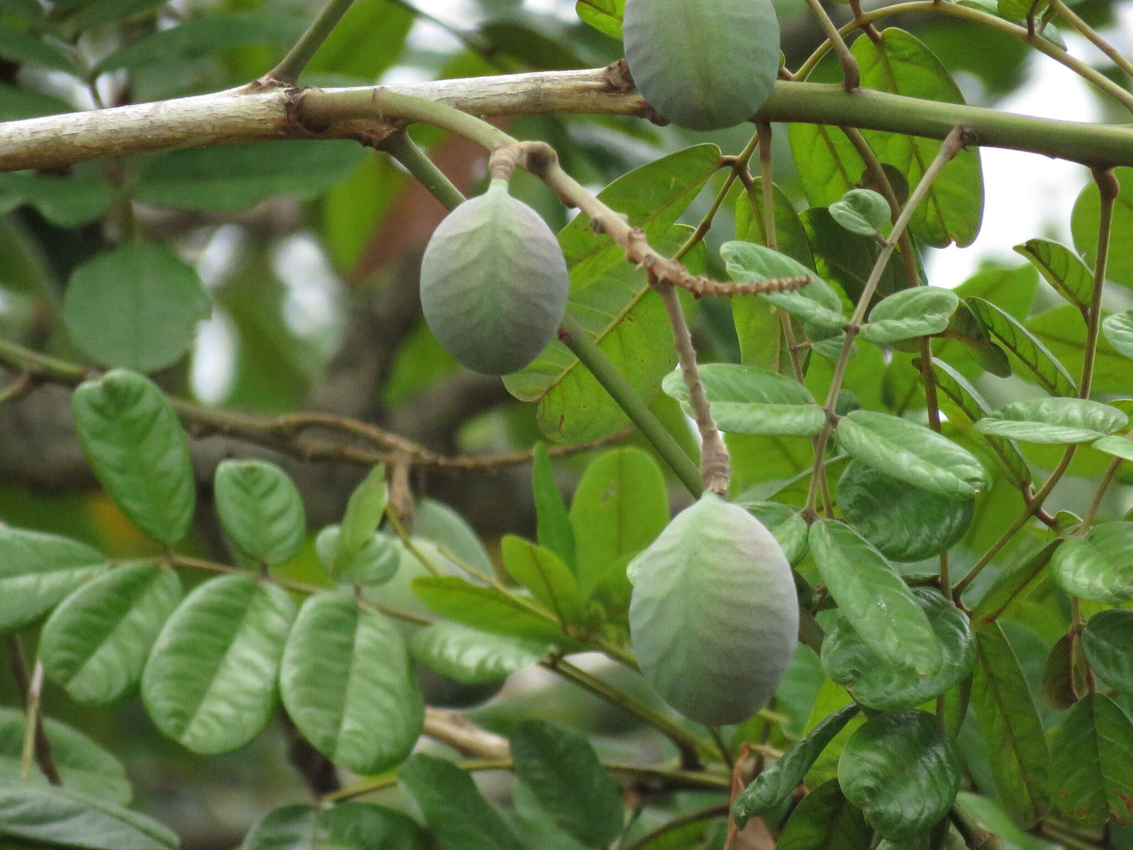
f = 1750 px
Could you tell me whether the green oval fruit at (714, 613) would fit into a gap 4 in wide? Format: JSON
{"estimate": true}
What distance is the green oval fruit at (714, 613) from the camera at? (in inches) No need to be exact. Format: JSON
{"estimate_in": 16}
